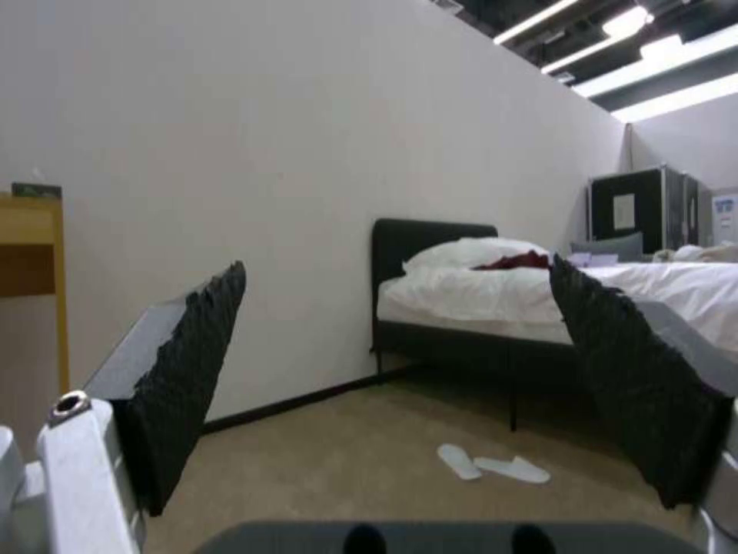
### farther from camera: the surface at <689, 214> or the surface at <297, 131>?
[A] the surface at <297, 131>
[B] the surface at <689, 214>
B

### Please report the distance between the lens and the surface at <306, 323>.
[A] 321 centimeters
[B] 209 centimeters
B

### Give me the range from the camera to the surface at <499, 106>.
[A] 321 centimeters
[B] 449 centimeters
A

### Determine whether the surface at <421, 332> is positioned farther from the camera than the surface at <546, 95>.
[A] Yes
[B] No
B

